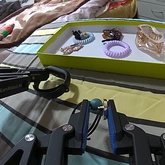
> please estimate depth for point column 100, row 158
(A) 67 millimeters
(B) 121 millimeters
(B)
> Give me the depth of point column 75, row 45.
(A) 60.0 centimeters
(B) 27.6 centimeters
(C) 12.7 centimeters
(B)
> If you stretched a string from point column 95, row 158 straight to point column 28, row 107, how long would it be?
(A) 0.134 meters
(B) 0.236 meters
(A)
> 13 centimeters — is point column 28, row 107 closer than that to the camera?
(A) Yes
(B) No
(B)
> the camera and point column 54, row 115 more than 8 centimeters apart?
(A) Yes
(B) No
(A)
